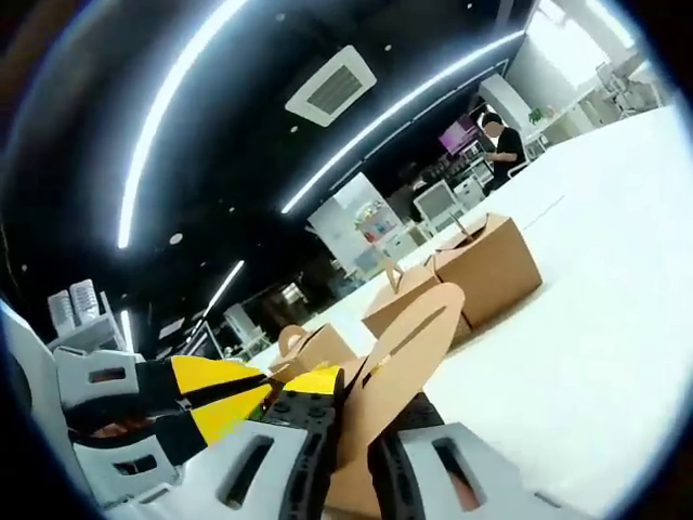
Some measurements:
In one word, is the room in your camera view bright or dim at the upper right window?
Bright

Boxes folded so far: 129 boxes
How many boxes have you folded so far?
129 boxes

Work out how far the spot at pixel column 342, row 134 is from the camera's viewpoint. Reply in plain English.
Along the camera's viewing axis, the spot at pixel column 342, row 134 is 10.3 ft out.

Estimate, in the real 3D scene, the distance from the person at column 500, row 146 to the spot at pixel column 187, row 207. Reply in plain English.
A string stretched from the person at column 500, row 146 to the spot at pixel column 187, row 207 would measure 11.7 ft.

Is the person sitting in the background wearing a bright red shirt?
No, the person's shirt is black.

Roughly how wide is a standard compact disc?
About 12 centimetres

depth from camera for the person at column 500, row 146
Reply in plain English.
From the lens, the person at column 500, row 146 is about 5.7 ft away.

How much is the distance from the spot at pixel column 381, row 283 to the spot at pixel column 161, row 306? Reply in plain English.
The actual distance between the spot at pixel column 381, row 283 and the spot at pixel column 161, row 306 is close to 15.9 ft.

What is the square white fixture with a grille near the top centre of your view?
A ceiling air vent

